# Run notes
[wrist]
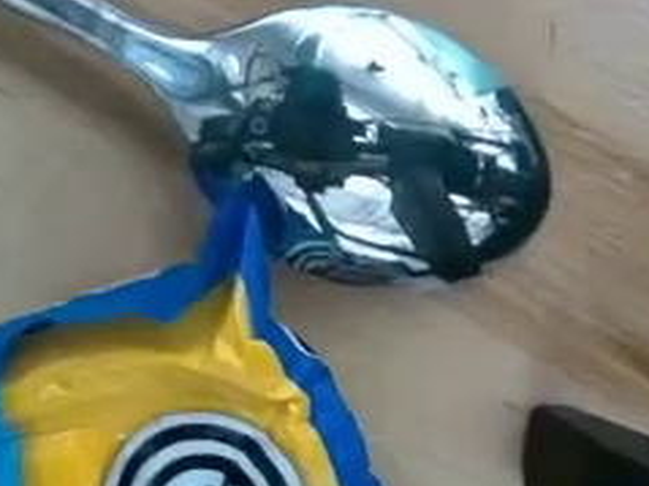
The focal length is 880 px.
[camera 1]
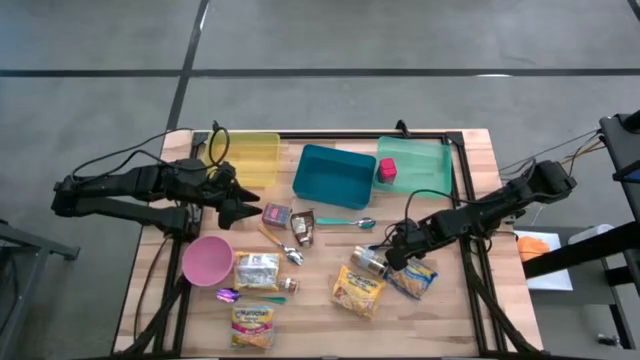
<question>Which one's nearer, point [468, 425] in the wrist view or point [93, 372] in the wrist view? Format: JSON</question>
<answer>{"value": "point [93, 372] in the wrist view"}</answer>
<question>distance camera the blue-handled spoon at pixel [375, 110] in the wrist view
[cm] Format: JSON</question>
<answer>{"value_cm": 9.8}</answer>
